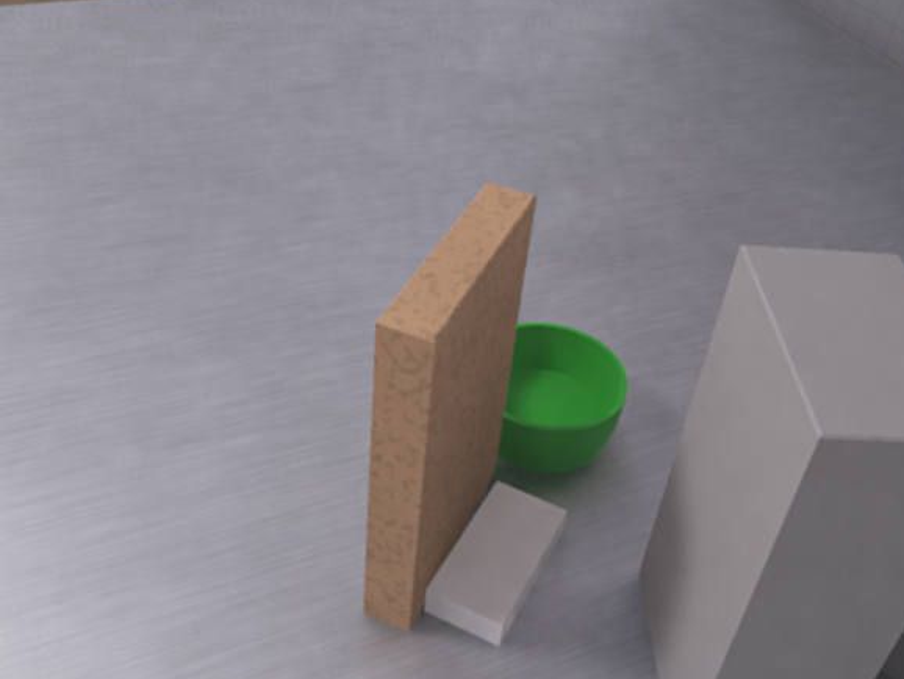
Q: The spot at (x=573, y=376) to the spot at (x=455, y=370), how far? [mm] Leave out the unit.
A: 181
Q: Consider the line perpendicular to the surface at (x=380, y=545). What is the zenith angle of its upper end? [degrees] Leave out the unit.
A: 90
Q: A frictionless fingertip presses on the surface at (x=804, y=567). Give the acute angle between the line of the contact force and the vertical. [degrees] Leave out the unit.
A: 90
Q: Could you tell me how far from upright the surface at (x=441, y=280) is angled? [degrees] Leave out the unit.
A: 90
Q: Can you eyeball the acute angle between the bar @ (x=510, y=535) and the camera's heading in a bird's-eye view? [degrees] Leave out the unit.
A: 23
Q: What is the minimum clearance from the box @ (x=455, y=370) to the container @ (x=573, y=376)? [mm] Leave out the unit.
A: 5
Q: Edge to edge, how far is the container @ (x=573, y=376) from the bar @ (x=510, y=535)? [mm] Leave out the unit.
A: 21
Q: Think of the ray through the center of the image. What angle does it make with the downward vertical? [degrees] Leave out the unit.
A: 50
